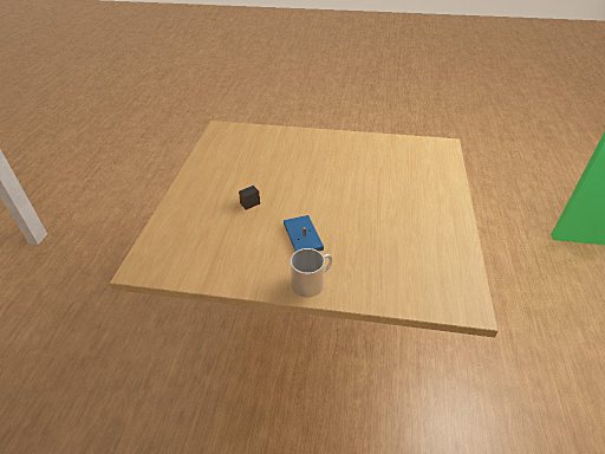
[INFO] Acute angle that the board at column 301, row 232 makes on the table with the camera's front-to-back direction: 17 deg
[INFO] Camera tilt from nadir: 47 deg
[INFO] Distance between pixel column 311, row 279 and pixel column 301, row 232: 0.24 metres
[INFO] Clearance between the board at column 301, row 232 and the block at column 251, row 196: 0.13 metres
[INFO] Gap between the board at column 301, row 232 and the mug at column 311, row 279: 0.07 metres
